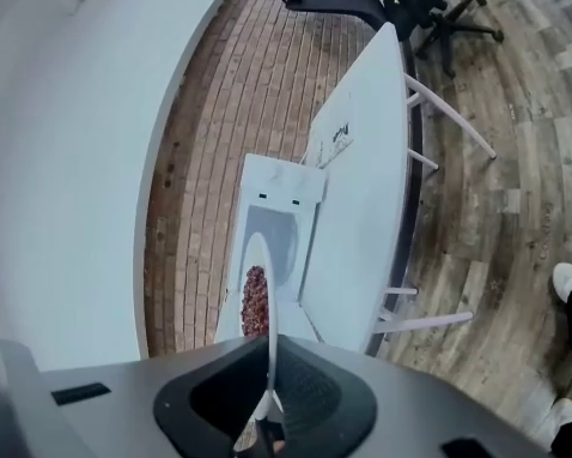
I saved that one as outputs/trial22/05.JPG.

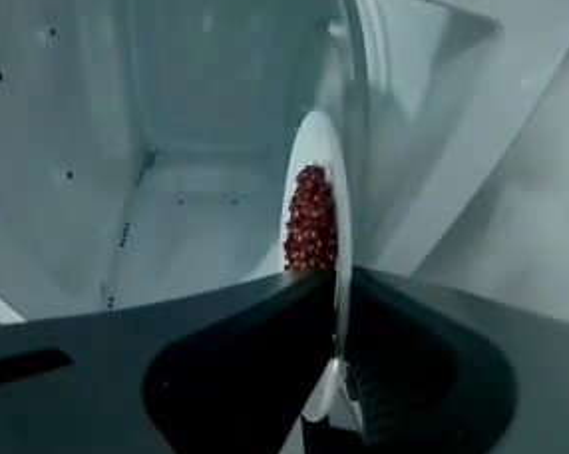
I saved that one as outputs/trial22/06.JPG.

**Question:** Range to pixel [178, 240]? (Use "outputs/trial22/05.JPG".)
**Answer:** 75.6 cm.

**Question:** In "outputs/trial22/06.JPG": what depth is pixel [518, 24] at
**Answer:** 4.3 cm.

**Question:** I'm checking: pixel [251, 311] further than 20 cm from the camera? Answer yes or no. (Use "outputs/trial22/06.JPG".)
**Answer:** No.

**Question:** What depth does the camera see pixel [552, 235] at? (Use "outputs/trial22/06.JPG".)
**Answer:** 8.4 cm.

